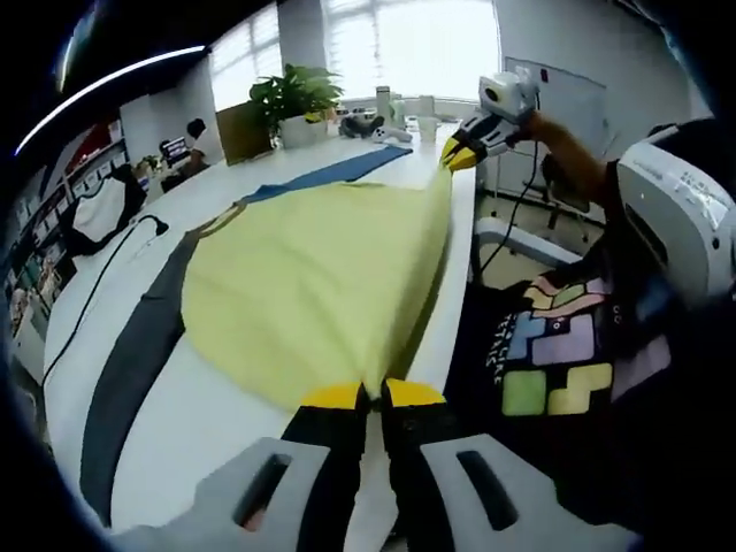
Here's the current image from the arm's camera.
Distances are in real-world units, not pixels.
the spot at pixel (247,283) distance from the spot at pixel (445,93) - 2384 mm
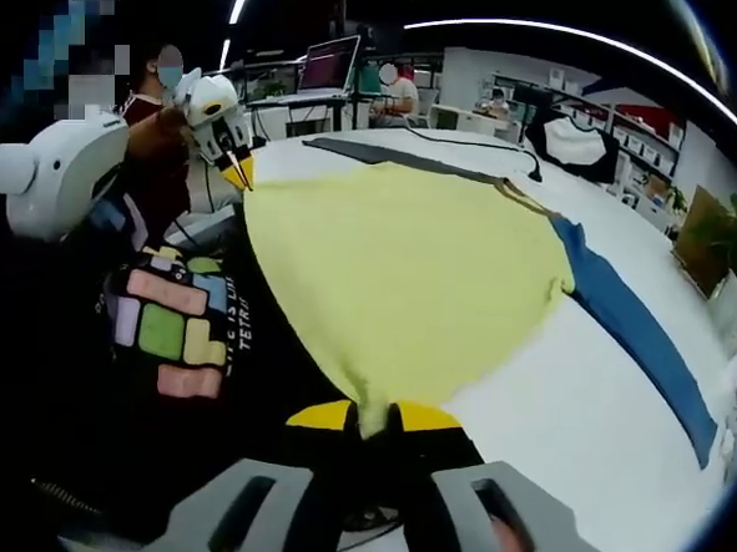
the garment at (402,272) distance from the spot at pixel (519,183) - 423 mm
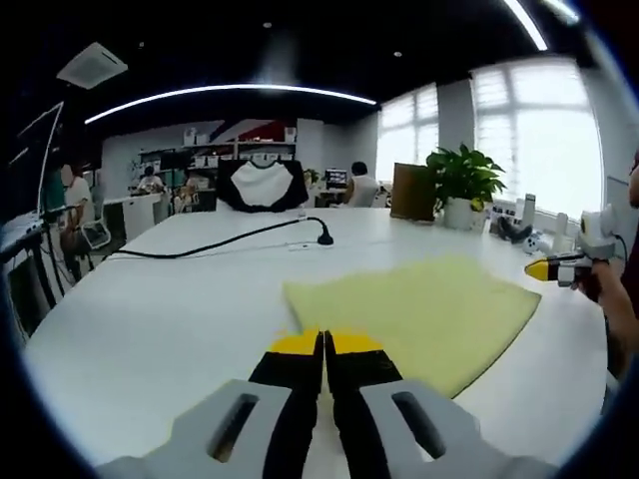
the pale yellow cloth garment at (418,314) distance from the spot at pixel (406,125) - 3846 mm
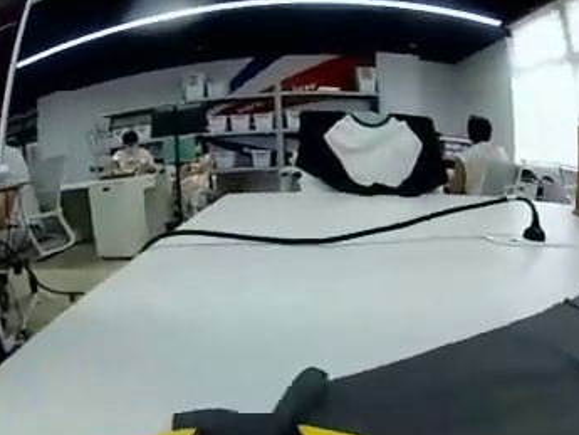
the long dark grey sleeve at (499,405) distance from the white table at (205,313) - 185 mm
